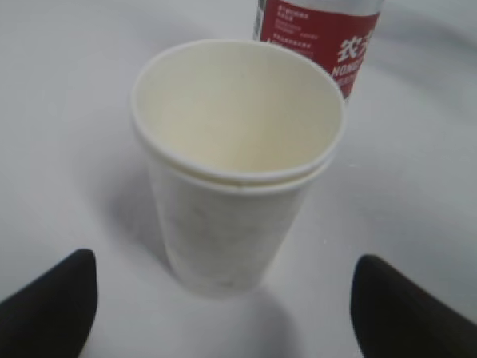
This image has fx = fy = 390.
1. Compute the distance along the gripper's forward axis from the finger tips to the cup at (240, 120).
5.9cm
2. Is the bottle at (327, 24) on the gripper's right or left side?
right
3. In the wrist cam view, is the cup at (240, 120) up or down from where the gripper points, and by how much?
up: 3.2cm
4. What lateral offset do the fingertips have to make up to be aligned with the cup at (240, 120)?
right: 0.5cm
5. find the forward offset of the bottle at (327, 24) from the fingertips along the gripper's axis
8.5cm
